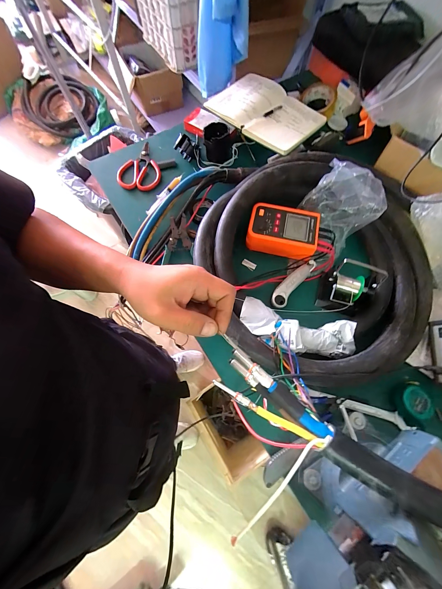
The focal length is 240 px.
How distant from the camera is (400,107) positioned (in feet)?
1.583

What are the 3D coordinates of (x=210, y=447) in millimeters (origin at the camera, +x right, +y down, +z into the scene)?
(-50, 726, 1145)

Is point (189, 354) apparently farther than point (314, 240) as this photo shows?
Yes

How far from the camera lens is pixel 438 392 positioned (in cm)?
48.5

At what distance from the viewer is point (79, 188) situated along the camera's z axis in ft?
3.539

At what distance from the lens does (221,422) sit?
1128 millimetres

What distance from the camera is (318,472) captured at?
416 millimetres

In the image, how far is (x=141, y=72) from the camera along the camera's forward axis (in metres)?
1.826

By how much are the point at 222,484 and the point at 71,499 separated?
3.801 ft

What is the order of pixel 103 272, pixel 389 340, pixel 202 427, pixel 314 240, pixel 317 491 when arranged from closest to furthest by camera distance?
pixel 103 272 < pixel 317 491 < pixel 389 340 < pixel 314 240 < pixel 202 427

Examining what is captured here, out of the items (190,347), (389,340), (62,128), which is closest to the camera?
(389,340)

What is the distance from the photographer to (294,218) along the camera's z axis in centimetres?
56.6

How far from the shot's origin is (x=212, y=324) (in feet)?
0.792

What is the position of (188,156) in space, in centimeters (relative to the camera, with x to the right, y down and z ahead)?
(-9.3, -39.6, 69.3)

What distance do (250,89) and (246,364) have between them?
0.832 metres

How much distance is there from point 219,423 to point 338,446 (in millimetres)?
928

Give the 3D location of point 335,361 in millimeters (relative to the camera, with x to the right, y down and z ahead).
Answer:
(207, 122, 436)

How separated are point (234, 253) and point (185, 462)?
1.097 meters

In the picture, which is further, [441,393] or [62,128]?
[62,128]

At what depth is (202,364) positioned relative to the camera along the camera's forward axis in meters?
1.328

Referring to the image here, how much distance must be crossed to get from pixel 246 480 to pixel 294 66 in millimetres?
1873

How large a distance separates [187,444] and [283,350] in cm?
99.5

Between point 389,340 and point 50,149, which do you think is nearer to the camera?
point 389,340
